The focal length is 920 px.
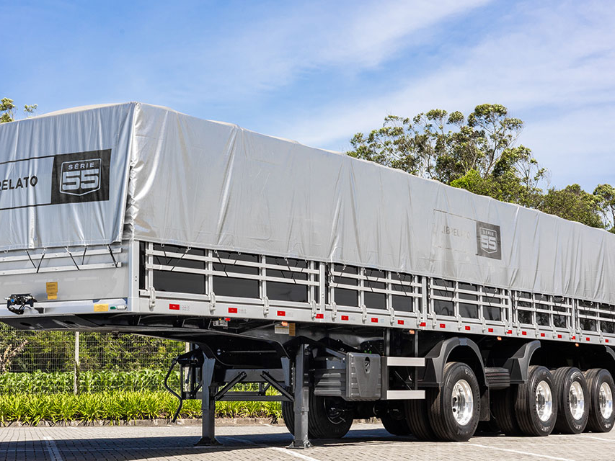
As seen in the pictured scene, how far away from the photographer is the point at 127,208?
9.37 metres

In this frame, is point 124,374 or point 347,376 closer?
point 347,376

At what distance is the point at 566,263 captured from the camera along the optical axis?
662 inches

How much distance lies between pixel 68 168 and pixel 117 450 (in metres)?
3.82

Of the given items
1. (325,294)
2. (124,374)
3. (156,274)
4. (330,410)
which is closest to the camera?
(156,274)

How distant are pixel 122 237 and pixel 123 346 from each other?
1099 centimetres

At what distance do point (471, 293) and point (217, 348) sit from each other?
4151 mm

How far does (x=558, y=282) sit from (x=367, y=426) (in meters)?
5.06

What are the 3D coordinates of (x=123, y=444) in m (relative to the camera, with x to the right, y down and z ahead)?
(-2.56, 2.98, 12.75)

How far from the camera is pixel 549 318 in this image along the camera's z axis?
16023mm

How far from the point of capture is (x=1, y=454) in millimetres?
11019

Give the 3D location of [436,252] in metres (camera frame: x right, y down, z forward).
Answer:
(1.90, 0.32, 13.62)

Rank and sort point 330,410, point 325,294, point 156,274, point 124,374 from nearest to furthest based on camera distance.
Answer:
point 156,274 < point 325,294 < point 330,410 < point 124,374

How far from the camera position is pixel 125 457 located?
1056cm

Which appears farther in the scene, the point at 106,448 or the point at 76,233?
the point at 106,448

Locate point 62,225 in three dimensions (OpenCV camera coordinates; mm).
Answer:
(-2644, -51, 9863)

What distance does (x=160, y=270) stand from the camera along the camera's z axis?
30.9 ft

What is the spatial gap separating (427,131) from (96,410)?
4758 centimetres

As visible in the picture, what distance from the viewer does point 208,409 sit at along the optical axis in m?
12.6

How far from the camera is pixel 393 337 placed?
13.1 m

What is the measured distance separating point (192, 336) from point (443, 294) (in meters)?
3.92

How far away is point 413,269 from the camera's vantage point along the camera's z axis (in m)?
13.1

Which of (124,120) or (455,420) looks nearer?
(124,120)
